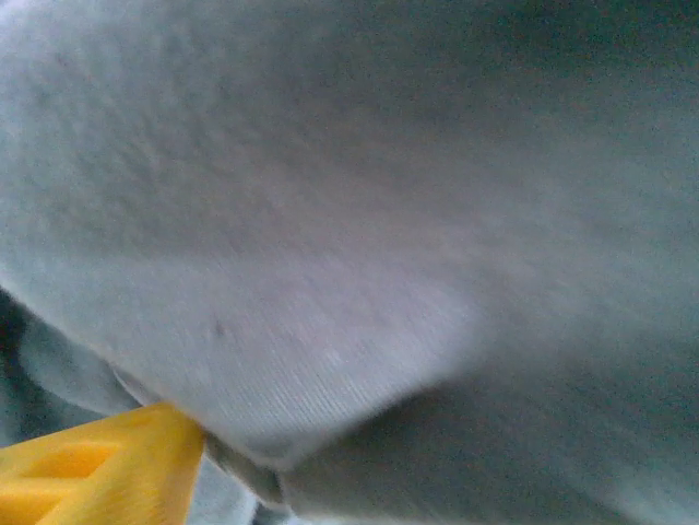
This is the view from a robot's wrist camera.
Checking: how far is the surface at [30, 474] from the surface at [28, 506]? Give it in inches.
0.2in
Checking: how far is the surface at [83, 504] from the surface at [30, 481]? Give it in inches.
0.4in
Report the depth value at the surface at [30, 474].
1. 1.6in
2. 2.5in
2. 2.5in
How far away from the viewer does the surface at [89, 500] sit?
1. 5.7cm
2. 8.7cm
1. 5.7cm
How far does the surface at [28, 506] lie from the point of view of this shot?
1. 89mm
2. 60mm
2. 60mm
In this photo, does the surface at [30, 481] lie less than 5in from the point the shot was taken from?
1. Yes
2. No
1. Yes
